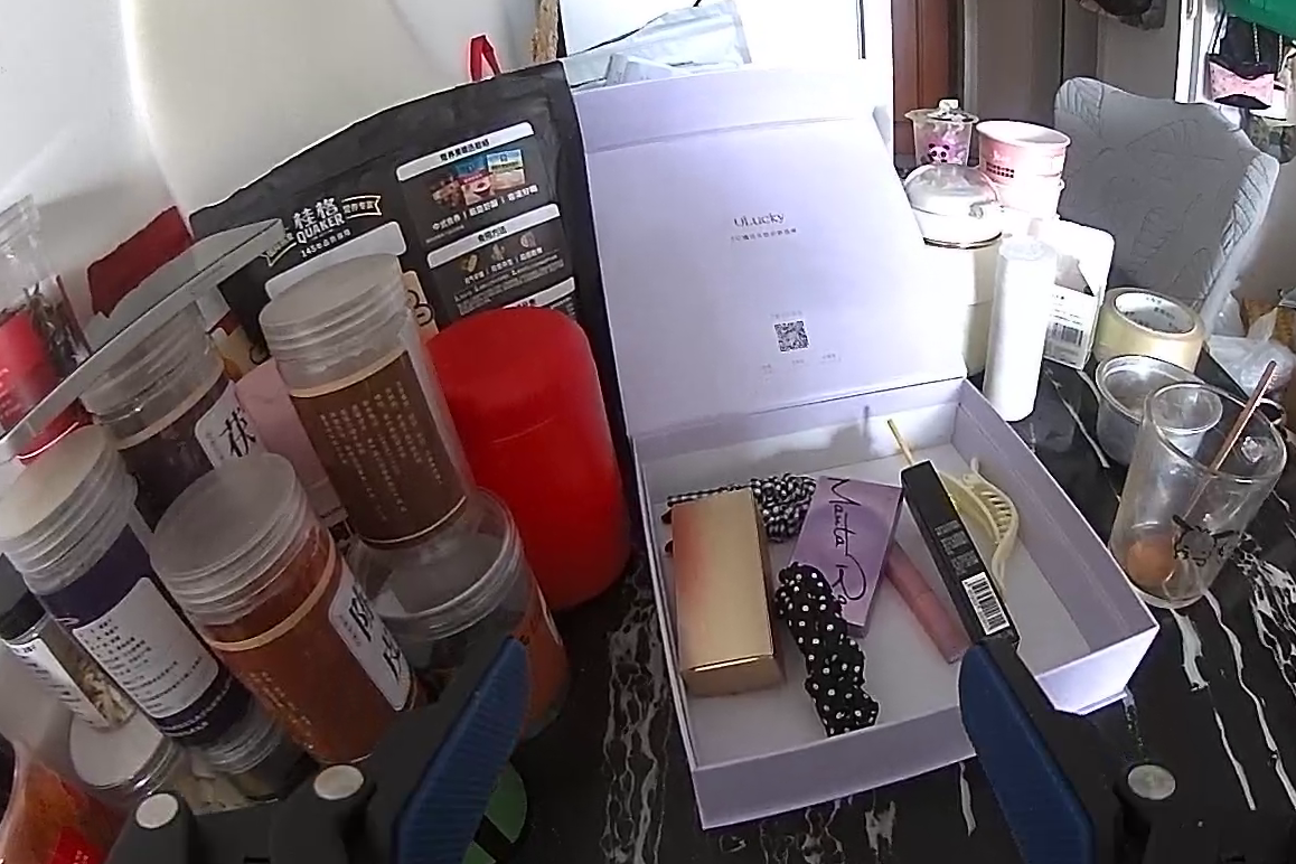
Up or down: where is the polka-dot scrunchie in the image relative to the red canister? down
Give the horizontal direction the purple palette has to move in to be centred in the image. left
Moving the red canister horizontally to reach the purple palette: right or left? right
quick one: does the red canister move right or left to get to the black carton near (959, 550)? right
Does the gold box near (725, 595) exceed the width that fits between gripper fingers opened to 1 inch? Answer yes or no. Yes
